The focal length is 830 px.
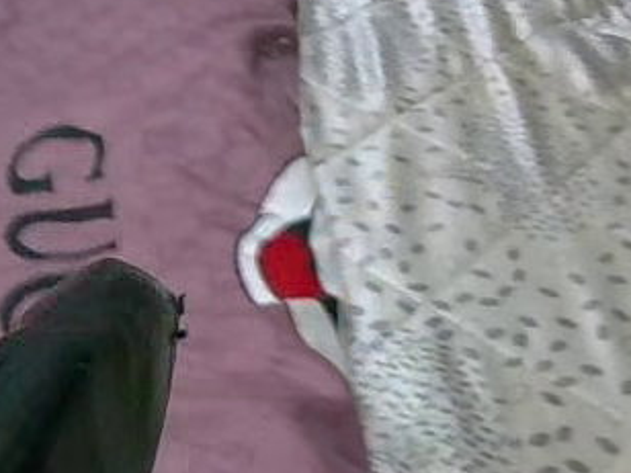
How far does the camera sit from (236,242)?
33.7 cm

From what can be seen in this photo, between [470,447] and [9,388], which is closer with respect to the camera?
[9,388]

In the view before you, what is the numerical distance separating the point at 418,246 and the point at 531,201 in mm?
68

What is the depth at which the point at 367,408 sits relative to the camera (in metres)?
0.302

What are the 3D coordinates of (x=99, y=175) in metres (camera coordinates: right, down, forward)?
(-0.088, -0.025, 0.358)

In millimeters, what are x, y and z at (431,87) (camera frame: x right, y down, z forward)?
(66, -84, 473)

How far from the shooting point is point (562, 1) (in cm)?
57.6

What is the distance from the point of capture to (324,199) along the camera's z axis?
0.393 meters

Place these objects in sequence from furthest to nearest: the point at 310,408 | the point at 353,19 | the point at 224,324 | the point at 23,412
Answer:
the point at 353,19
the point at 224,324
the point at 310,408
the point at 23,412

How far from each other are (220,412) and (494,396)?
0.107 metres

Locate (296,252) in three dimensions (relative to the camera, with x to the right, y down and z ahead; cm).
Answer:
(-0.7, 0.7, 34.0)

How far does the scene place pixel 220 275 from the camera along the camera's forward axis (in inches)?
12.53

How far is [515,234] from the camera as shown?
379mm

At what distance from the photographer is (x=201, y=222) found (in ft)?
1.120

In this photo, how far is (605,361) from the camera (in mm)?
322

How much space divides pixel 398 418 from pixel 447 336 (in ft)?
0.153

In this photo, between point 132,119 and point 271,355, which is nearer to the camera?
point 271,355

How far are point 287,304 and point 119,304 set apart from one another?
0.226m

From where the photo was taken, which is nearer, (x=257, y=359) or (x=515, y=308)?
(x=257, y=359)

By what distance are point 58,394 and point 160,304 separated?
2.9 cm

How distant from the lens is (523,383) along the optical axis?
0.312 m

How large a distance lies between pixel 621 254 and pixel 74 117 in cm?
25.3

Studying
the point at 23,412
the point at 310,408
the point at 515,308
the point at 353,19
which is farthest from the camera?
the point at 353,19
